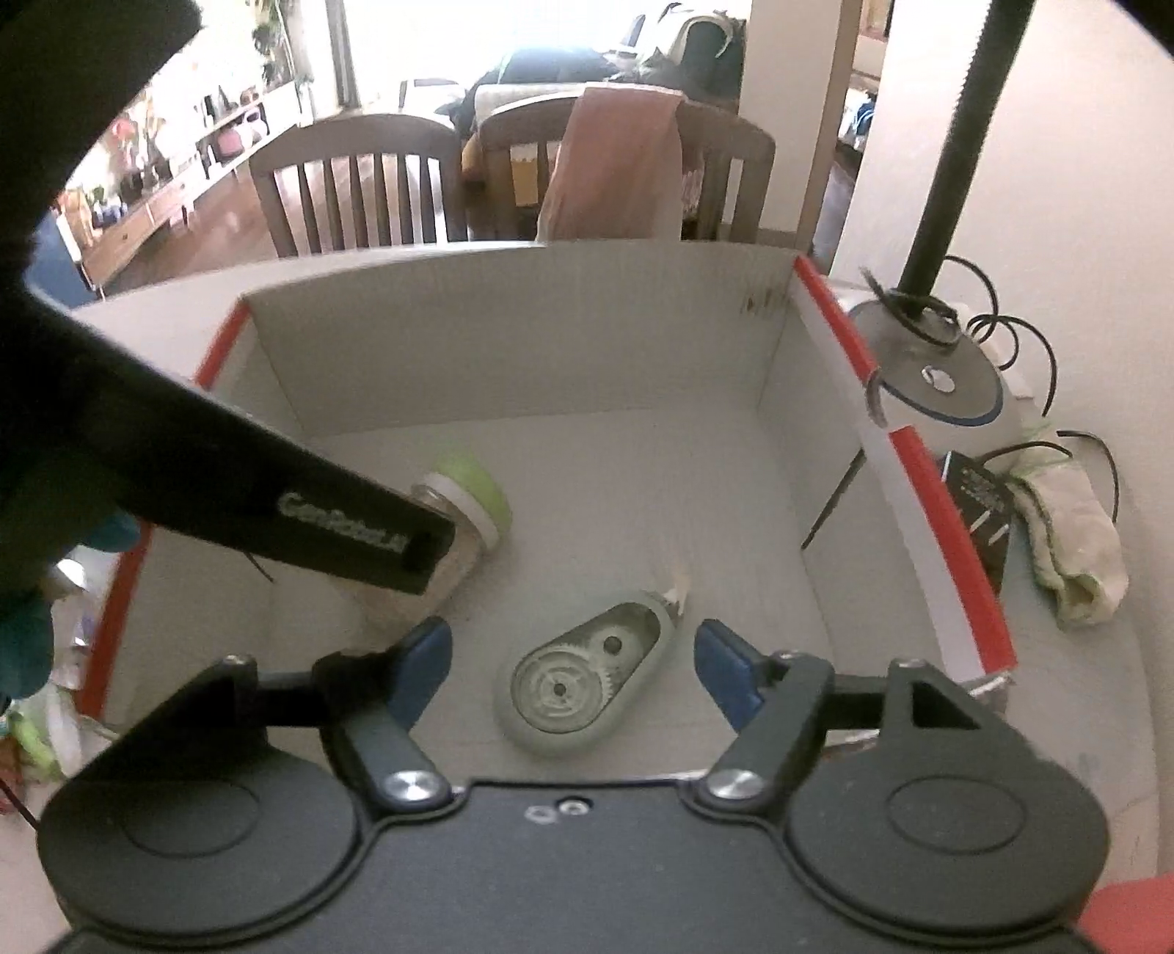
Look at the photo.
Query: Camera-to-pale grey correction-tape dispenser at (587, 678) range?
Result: I'd say 21.8 centimeters.
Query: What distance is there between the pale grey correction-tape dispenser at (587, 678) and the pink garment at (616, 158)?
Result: Just about 77.7 centimeters.
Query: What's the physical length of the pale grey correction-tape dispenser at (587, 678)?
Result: It comes to about 8.7 centimeters.
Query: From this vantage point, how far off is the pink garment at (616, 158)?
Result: Roughly 71.7 centimeters.
